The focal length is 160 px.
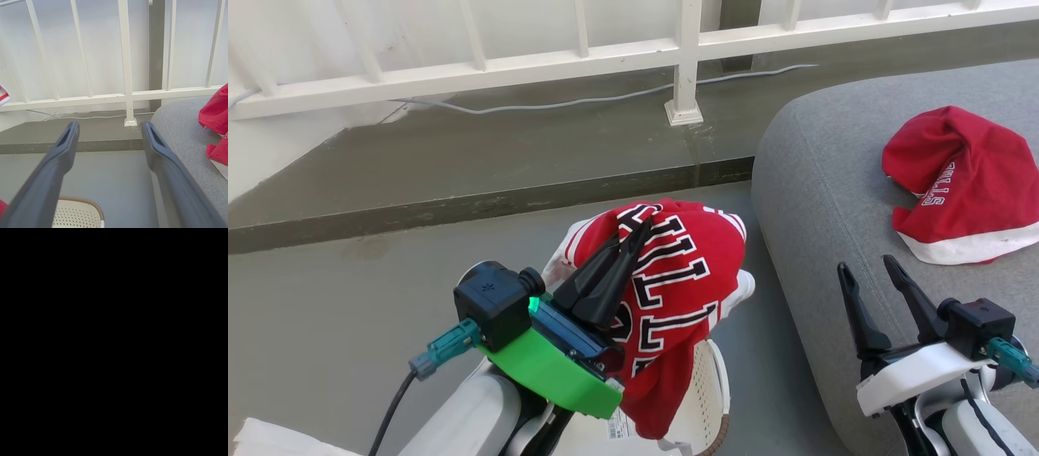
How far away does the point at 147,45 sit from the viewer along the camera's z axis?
0.91 metres

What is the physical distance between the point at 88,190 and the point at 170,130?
16.99 inches

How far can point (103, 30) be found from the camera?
876 millimetres

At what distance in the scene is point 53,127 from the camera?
0.96 meters

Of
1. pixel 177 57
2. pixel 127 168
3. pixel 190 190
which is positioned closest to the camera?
pixel 190 190

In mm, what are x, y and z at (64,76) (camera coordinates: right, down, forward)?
(-336, -249, 1019)

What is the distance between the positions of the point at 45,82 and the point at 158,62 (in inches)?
28.59

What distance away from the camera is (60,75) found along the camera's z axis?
101.3cm

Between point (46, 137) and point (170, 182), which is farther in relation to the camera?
point (46, 137)

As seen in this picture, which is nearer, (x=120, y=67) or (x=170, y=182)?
(x=170, y=182)

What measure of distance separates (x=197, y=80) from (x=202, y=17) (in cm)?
34.6

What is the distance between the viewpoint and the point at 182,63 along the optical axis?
3.056 feet

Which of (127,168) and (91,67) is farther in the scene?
(91,67)

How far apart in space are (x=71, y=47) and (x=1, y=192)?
2.770ft

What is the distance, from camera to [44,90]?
1.02 m

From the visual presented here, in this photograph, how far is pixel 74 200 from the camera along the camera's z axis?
45.7 centimetres

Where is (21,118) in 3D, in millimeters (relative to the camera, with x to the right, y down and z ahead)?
(-652, 31, 1040)

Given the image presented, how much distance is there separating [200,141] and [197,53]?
2.479ft

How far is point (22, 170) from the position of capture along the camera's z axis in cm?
75.7

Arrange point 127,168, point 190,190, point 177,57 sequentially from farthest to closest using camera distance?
point 177,57 → point 127,168 → point 190,190

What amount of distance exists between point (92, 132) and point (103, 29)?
58.8 cm

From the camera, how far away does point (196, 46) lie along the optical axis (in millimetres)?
882

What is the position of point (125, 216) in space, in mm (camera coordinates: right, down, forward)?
(38, 354, 532)
